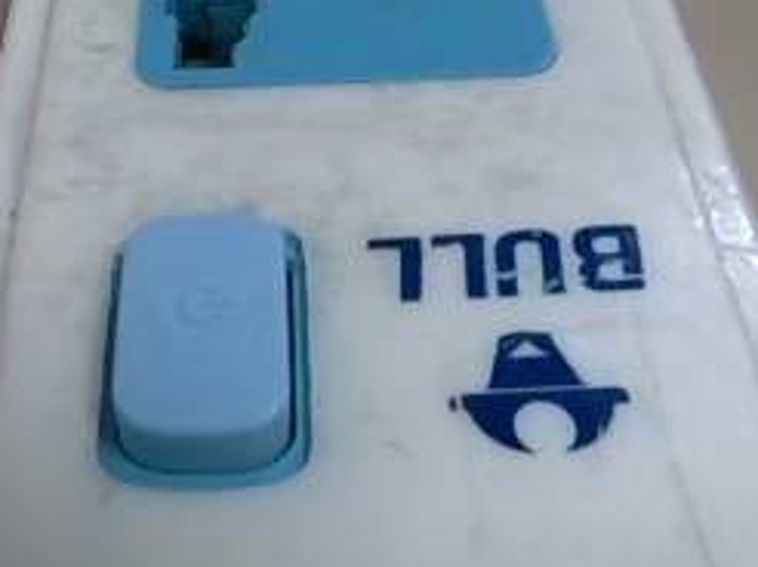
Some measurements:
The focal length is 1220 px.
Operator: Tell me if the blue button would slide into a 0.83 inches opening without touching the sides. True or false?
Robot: true
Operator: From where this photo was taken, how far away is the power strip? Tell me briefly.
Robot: 2.7 inches or so.
